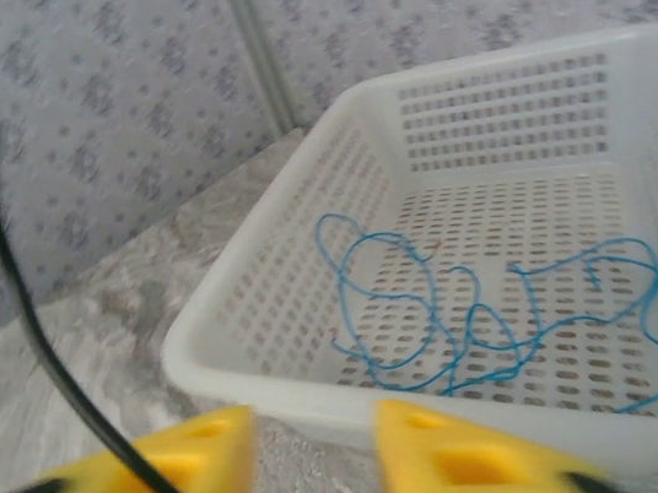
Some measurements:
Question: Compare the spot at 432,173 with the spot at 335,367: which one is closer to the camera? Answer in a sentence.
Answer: The spot at 335,367 is in front.

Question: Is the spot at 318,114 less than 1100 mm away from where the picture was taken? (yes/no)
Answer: yes

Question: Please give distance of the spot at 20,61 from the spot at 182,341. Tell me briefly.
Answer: About 467 mm, straight-line.

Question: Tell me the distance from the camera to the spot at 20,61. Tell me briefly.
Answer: Roughly 515 mm.

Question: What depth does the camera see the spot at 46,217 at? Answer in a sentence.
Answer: The camera is 572 mm from the spot at 46,217.

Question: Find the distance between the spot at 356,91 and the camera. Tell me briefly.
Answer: Depth: 442 mm.

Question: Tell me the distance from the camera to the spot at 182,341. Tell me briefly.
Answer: Estimated at 232 mm.

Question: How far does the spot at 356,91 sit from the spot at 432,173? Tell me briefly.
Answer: About 105 mm, straight-line.

